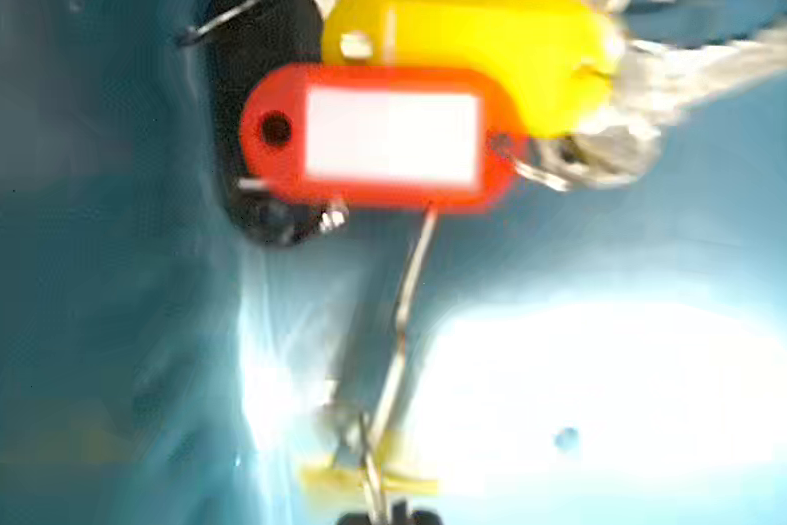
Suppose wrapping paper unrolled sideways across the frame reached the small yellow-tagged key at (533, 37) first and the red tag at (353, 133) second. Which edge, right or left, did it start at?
Right.
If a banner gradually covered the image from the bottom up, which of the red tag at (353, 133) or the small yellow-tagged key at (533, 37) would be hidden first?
The red tag.
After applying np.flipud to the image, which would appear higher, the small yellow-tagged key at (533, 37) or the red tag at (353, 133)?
The red tag.
